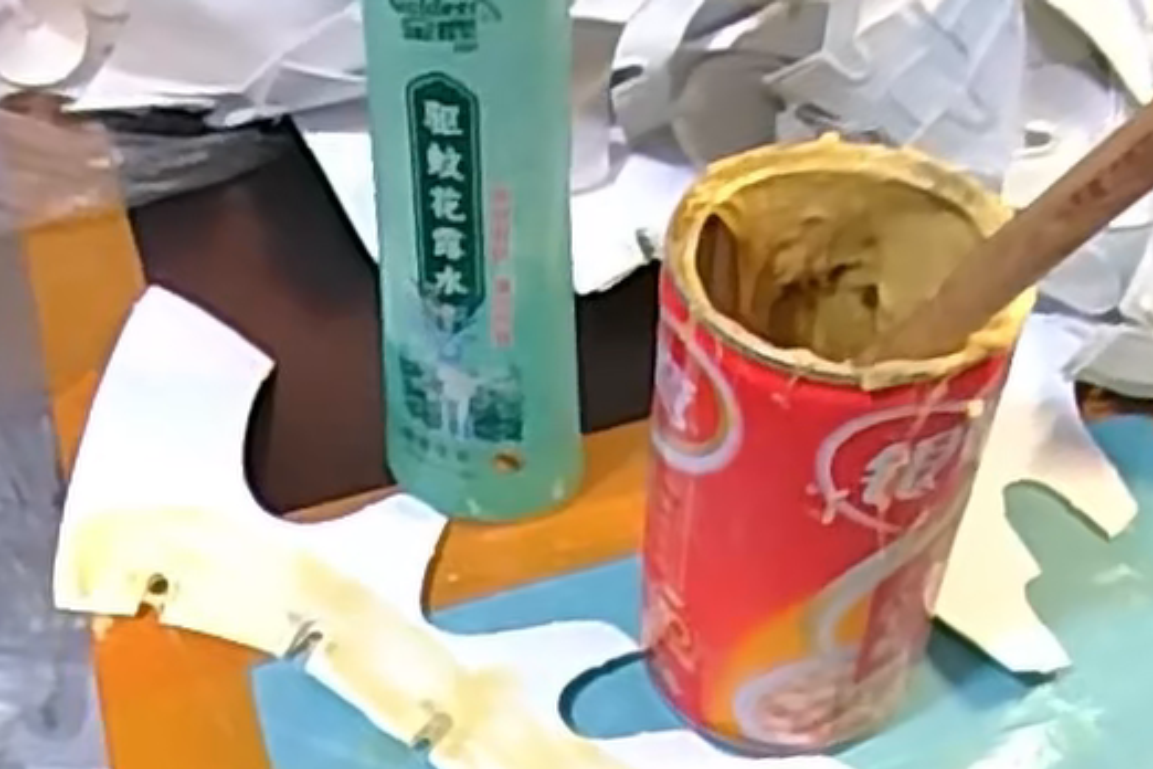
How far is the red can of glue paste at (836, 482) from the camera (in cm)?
31.2
